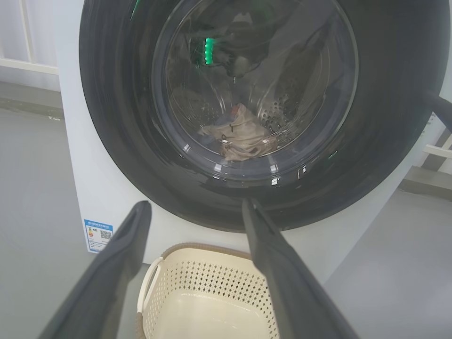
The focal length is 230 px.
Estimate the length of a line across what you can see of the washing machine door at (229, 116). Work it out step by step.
True size: about 46.5 cm
Opposite edges: (91, 116), (429, 116)
Size in pixels = 429 - 91 = 338 px
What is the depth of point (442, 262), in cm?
80.3
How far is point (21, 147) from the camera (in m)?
0.983
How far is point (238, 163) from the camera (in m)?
0.467
